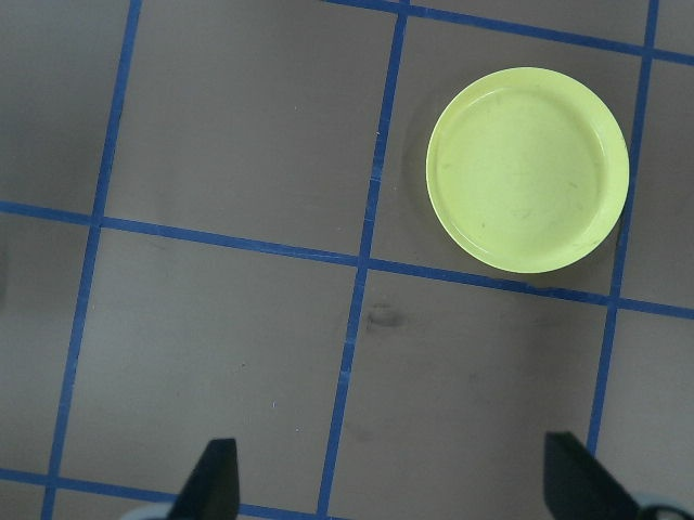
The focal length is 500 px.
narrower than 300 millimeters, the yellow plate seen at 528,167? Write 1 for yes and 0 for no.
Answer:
1
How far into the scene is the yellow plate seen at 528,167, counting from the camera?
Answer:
463 millimeters
